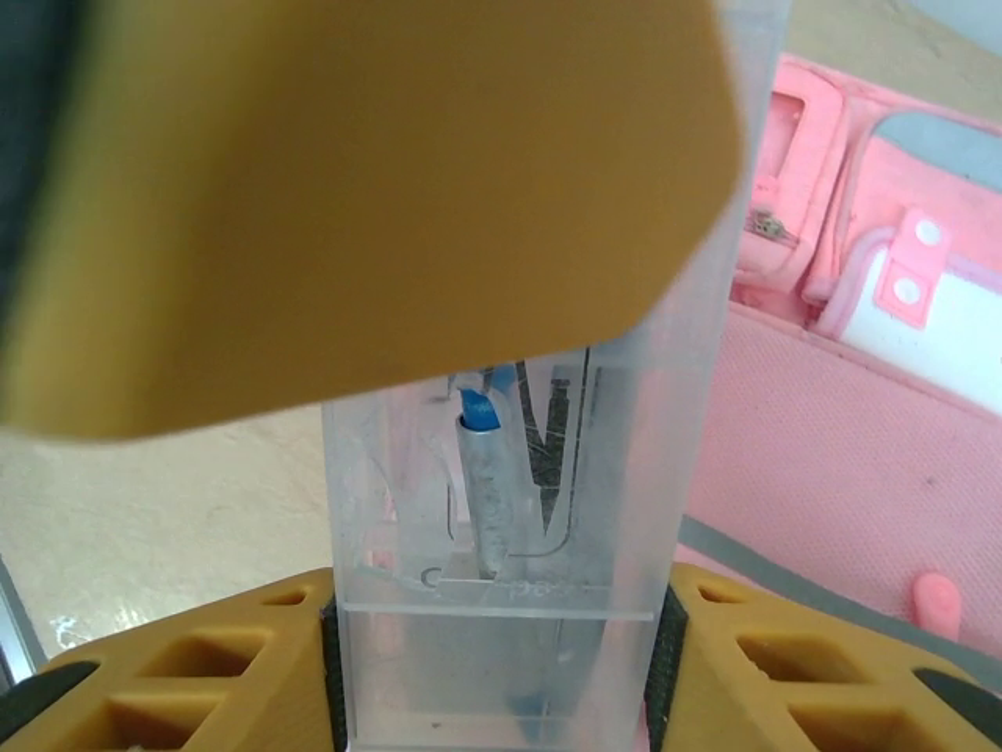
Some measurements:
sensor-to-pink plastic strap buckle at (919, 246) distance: 273 mm
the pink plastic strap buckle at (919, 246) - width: 24 mm
